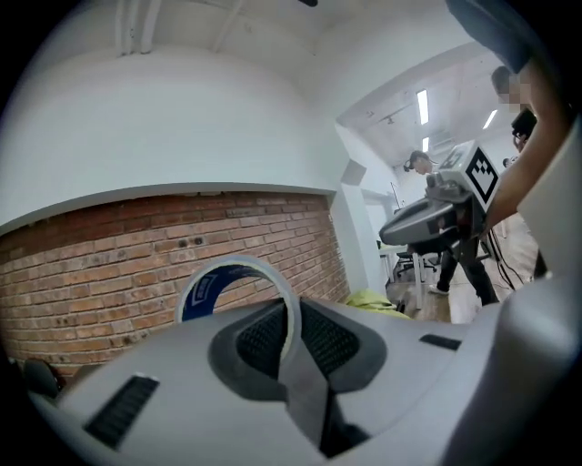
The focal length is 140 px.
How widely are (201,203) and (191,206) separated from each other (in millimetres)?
52

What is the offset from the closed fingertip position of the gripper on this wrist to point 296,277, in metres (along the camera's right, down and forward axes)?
(0.030, 0.238, 0.780)

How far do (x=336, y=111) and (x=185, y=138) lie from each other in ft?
4.23

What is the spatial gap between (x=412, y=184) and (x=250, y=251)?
17.954 feet

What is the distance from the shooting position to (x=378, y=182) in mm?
2317

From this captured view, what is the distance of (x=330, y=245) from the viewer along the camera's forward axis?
1187 mm

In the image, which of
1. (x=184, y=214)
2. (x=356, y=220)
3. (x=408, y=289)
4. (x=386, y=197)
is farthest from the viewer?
(x=386, y=197)

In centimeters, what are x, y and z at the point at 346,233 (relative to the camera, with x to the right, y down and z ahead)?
(50.4, -0.1, 119.1)

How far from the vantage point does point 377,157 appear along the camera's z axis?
10.267 feet

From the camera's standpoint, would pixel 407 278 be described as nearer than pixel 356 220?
No

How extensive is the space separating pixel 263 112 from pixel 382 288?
6.611 ft

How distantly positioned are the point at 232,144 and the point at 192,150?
8.44 inches

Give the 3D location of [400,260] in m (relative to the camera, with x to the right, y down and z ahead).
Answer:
(2.366, 0.589, 2.485)

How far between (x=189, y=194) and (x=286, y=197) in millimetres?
620

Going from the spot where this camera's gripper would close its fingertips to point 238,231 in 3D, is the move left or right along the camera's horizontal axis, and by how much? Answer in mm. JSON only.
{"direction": "left", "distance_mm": 289}

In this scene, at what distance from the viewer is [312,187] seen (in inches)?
37.80

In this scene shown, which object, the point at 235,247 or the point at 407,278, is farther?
the point at 407,278

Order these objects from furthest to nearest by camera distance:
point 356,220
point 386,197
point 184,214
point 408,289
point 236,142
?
1. point 386,197
2. point 408,289
3. point 356,220
4. point 236,142
5. point 184,214

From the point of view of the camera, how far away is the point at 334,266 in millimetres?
1160

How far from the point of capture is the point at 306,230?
102.7 cm

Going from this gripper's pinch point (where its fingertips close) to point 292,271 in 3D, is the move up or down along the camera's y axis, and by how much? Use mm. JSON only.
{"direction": "down", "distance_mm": 196}

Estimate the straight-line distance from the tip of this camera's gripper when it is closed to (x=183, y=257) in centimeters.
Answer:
64.3

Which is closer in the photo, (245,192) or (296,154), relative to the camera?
(245,192)

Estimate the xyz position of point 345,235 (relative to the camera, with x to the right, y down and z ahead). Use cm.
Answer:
(49.2, 1.6, 120.5)

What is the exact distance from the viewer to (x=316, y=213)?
115.3 cm

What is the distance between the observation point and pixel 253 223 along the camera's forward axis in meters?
0.77

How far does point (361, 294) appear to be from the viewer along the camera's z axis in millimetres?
762
